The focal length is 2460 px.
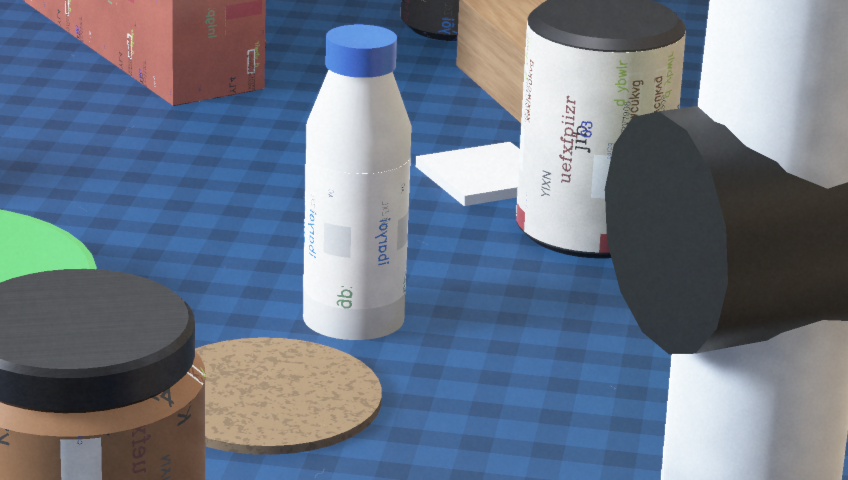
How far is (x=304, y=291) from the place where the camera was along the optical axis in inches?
42.69

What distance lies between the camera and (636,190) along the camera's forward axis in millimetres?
775

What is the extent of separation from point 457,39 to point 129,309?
0.69 meters

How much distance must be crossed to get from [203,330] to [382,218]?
9.6 centimetres

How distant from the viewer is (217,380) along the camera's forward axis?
1.03 metres

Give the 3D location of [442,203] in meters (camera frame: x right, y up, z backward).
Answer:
(0.009, 0.018, -1.215)

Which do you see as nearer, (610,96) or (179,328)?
(179,328)

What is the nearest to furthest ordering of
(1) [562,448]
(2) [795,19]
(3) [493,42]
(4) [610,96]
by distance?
(2) [795,19], (1) [562,448], (4) [610,96], (3) [493,42]

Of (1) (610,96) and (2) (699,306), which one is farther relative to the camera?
(1) (610,96)

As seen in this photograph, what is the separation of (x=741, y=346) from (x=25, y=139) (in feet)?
1.95

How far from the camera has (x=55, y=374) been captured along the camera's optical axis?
28.75 inches

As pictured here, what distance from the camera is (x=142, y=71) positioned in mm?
1344

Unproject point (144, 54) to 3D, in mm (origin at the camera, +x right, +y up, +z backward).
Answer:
(-152, 101, -1338)

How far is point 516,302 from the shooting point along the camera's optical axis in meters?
1.11

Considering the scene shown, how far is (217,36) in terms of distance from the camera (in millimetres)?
1319

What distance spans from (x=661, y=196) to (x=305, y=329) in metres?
0.35

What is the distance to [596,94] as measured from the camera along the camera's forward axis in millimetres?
1124

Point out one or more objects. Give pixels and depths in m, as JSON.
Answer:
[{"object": "can", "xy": [587, 109], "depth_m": 1.128}, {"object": "coaster", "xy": [284, 395], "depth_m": 1.017}]
